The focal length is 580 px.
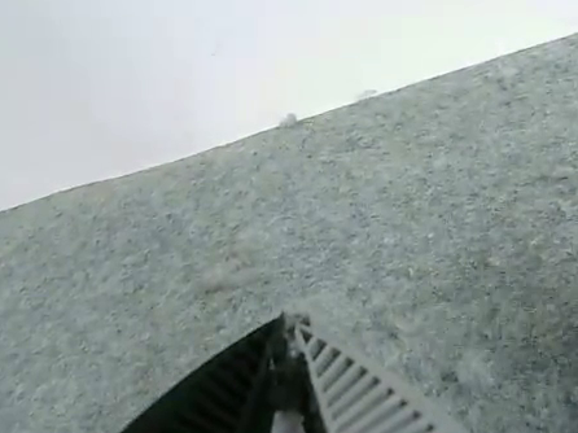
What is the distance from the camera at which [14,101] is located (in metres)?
0.513

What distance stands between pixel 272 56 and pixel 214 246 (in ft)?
0.592

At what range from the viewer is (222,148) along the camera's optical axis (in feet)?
1.783

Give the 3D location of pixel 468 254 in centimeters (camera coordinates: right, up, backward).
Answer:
(10.7, -2.3, -34.5)

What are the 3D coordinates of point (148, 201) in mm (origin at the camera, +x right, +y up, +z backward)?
(-120, 12, -508)

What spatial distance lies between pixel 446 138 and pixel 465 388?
0.225 meters

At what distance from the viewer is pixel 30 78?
502 mm

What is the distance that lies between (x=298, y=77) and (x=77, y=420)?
32.6cm

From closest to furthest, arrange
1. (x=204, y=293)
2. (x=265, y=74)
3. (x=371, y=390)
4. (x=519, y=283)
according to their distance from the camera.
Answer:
(x=371, y=390) → (x=519, y=283) → (x=204, y=293) → (x=265, y=74)

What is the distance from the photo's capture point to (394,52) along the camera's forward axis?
0.511 m

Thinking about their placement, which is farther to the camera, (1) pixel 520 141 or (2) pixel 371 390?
(1) pixel 520 141

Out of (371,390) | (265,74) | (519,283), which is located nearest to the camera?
(371,390)

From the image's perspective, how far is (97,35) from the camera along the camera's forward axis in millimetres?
484

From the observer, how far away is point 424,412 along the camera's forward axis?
0.098m

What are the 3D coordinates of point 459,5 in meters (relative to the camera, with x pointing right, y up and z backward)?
(0.142, 0.174, -0.491)

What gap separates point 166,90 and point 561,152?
321 mm

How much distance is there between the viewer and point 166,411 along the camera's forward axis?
10.2 cm

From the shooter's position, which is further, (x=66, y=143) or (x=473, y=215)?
(x=66, y=143)

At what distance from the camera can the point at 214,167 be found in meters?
0.519

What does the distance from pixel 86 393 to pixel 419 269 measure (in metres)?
0.213

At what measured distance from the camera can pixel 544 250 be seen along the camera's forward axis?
1.078 ft

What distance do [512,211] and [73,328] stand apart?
301 mm

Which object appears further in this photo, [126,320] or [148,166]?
[148,166]
